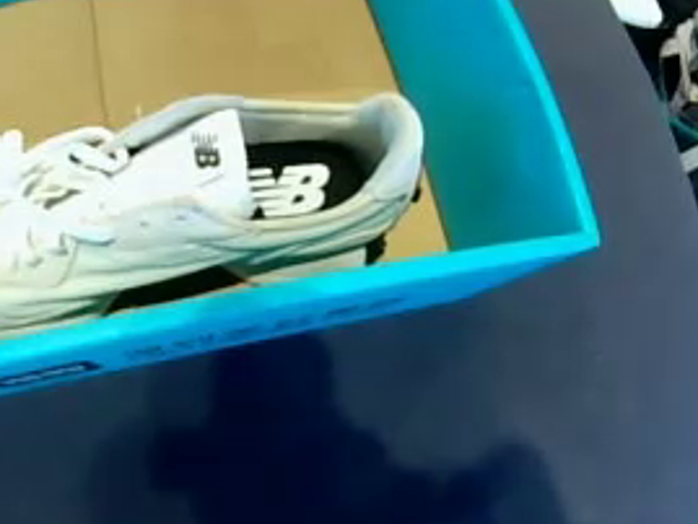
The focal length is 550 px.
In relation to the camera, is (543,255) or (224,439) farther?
(224,439)

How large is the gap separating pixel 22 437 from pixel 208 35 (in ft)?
0.986

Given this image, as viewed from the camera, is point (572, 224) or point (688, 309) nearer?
point (572, 224)

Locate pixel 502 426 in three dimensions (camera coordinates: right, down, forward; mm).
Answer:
(110, 110, 359)

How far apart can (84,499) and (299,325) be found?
0.166m

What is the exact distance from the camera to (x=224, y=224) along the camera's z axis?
0.729 feet

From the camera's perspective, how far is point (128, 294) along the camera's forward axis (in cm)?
26.3

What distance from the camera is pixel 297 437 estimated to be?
1.045 ft

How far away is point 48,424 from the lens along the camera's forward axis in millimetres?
277

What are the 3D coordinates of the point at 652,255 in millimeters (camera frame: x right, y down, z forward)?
(276, -17, 443)

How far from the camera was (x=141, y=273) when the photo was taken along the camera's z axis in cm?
23.6

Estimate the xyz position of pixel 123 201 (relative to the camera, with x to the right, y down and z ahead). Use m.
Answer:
(-0.096, -0.029, 0.222)

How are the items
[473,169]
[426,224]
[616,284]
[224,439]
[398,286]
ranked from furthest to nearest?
[616,284]
[426,224]
[473,169]
[224,439]
[398,286]

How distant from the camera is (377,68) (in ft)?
1.293

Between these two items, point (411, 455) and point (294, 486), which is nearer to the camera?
point (294, 486)

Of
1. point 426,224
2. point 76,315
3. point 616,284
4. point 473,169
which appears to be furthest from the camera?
point 616,284

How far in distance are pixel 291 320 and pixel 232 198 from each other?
6.2 centimetres

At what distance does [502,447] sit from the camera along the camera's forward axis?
1.168 ft

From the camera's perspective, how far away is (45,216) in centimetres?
21.8

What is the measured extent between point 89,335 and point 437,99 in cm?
26.9

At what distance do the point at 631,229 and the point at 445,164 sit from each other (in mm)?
205

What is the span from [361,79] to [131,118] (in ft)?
0.542

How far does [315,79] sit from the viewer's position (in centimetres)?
37.8
